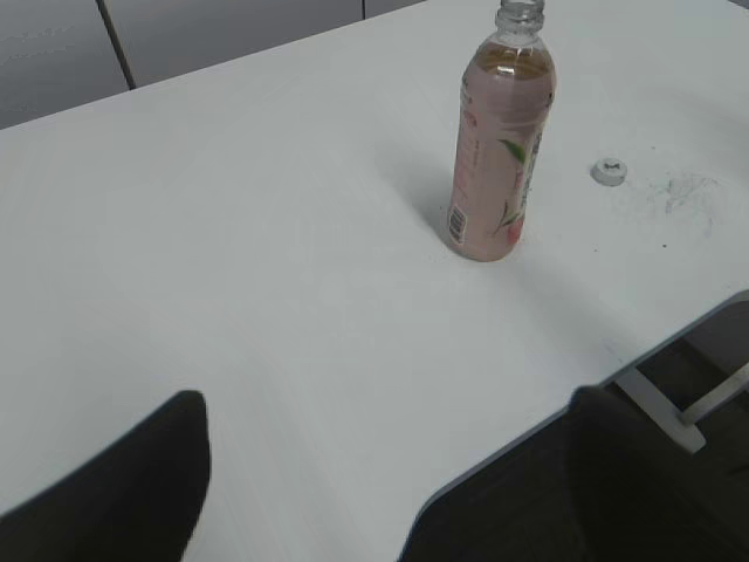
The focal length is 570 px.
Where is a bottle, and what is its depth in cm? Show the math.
Location: (510, 76)
Edges: (460, 124), (541, 133)
Span in the image = √((541 − 460)² + (133 − 124)²) = 81 px
Physical span ≈ 5.3 cm
Distance = focal length × physical span / span in the image = 570 × 5.3 / 81 = 37.3 cm
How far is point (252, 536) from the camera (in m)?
0.33
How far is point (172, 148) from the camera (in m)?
0.57
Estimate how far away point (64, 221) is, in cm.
50.2
